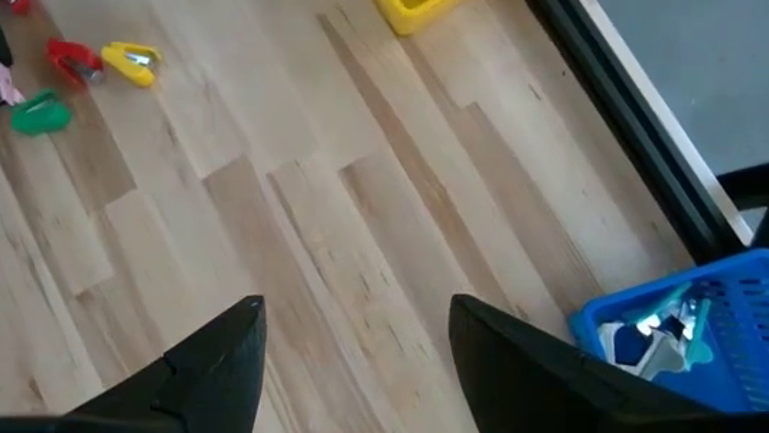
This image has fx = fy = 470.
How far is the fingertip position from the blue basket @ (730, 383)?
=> 33.5 cm
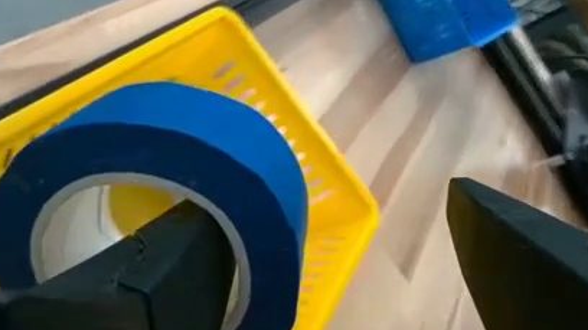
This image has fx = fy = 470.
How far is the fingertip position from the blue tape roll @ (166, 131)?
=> 4.9 cm
